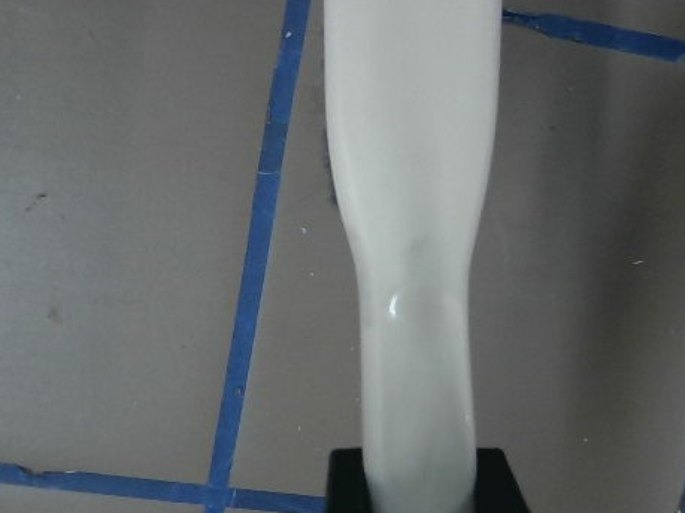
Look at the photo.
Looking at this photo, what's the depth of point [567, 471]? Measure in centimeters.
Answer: Somewhere near 34.5 centimeters.
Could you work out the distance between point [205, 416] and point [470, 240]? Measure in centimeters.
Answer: My estimate is 21.2 centimeters.
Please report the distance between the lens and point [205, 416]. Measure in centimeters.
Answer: It's roughly 32.5 centimeters from the lens.
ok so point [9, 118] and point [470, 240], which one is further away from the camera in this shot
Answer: Point [9, 118] lies farther out.
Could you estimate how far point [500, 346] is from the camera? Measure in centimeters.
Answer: I'd estimate 33.0 centimeters.
